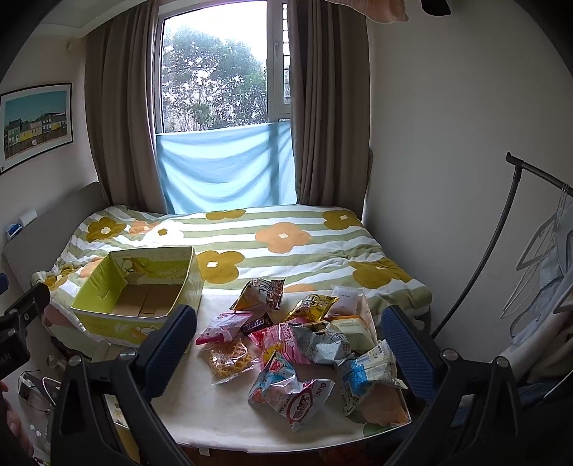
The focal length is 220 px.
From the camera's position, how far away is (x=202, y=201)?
1.637 metres

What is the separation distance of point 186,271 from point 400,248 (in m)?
1.060

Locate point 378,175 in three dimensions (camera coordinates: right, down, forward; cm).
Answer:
(61.2, -46.6, 132.7)

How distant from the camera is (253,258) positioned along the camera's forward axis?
0.997 m

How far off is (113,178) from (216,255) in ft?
3.885

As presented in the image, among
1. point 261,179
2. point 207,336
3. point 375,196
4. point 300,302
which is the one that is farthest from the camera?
point 261,179

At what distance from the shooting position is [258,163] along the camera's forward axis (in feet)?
5.091

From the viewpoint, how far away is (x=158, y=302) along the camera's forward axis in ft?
1.656

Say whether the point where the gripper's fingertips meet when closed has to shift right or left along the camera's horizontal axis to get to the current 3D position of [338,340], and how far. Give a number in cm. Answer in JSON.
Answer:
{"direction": "right", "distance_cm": 8.3}

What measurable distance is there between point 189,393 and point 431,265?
39.15 inches

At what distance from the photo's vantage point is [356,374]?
305mm

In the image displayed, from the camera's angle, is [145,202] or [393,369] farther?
[145,202]

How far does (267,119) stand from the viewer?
1433 mm

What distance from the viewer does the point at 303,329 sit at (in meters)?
0.349

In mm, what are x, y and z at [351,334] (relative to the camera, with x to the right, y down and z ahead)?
(125, 174, 388)

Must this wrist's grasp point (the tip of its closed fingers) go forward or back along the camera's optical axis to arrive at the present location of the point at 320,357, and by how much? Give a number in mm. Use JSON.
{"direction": "forward", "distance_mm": 183}

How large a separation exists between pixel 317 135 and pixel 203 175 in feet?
2.905

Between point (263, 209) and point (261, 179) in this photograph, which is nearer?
point (263, 209)

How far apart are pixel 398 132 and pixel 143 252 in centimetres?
128.8

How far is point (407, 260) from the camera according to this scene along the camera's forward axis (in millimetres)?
1034

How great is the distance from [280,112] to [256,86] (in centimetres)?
28.5

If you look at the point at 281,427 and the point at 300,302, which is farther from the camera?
the point at 300,302

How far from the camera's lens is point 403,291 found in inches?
26.85

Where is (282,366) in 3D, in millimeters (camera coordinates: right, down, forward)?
(-6, 194, 314)

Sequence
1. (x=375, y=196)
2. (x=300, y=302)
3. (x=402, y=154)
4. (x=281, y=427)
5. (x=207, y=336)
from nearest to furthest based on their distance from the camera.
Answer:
(x=281, y=427) < (x=207, y=336) < (x=300, y=302) < (x=402, y=154) < (x=375, y=196)

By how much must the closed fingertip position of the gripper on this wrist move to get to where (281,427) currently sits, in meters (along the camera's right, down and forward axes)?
(-0.010, 0.270, 0.145)

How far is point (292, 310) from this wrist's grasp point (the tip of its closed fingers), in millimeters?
385
